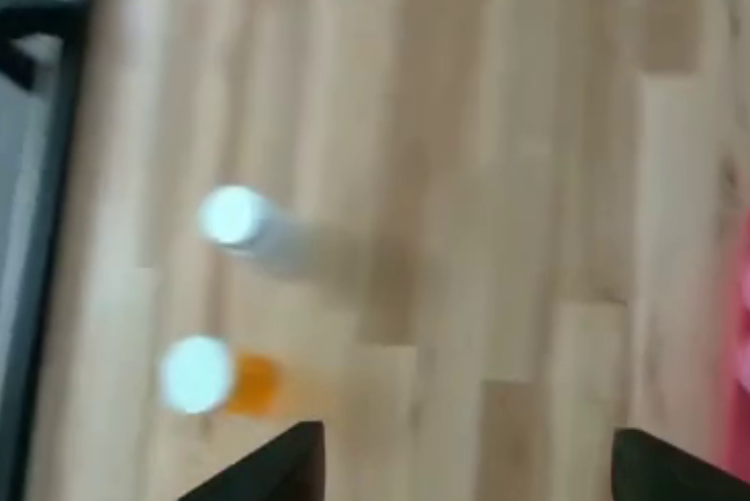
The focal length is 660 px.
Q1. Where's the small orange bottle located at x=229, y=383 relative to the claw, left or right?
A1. For the small orange bottle located at x=229, y=383, it's left.

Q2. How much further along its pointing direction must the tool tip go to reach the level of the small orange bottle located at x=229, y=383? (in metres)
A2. About 0.245 m.

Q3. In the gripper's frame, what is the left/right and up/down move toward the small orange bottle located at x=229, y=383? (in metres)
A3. In the gripper's frame, pointing the fingers straight at the small orange bottle located at x=229, y=383 calls for a shift of 0.117 m left and 0.091 m down.

